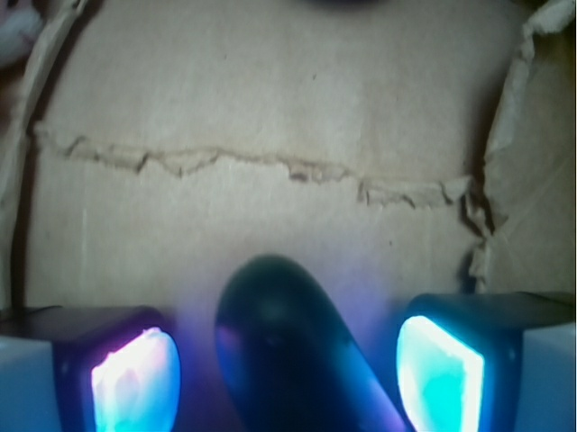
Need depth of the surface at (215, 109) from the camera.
about 7cm
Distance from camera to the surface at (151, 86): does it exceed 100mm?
no
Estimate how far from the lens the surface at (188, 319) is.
about 6cm
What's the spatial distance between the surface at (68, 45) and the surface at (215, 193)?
about 5cm
